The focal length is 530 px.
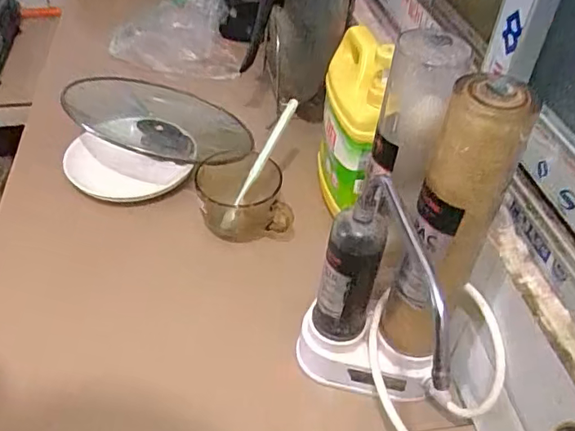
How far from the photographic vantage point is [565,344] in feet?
1.279

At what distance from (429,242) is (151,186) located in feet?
1.585

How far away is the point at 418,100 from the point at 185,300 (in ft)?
3.169

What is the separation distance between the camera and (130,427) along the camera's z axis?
119.3 cm

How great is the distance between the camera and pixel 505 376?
449 millimetres

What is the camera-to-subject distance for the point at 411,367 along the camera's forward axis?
50.3 cm

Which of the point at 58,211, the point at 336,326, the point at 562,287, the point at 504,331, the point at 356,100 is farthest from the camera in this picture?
the point at 58,211

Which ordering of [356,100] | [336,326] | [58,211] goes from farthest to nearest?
1. [58,211]
2. [356,100]
3. [336,326]

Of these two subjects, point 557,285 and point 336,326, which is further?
point 336,326

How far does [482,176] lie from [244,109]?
22.95 inches

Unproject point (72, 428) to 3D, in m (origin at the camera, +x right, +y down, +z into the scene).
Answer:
(-0.458, 0.454, 1.137)

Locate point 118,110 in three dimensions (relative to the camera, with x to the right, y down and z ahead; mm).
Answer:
(-270, -167, 850)

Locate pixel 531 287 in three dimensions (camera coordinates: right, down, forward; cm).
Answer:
(19.3, 5.7, 42.3)

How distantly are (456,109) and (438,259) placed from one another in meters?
0.124

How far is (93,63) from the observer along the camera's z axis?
4.759 ft

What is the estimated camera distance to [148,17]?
3.715 ft

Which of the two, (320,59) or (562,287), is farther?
(320,59)

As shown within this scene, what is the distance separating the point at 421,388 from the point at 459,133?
0.905 ft

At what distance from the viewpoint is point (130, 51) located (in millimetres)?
1037

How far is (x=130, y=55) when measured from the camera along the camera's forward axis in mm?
1046

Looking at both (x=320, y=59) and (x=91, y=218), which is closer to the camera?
(x=320, y=59)

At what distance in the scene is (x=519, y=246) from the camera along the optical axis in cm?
44.2

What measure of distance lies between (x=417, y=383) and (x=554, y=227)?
0.195 meters
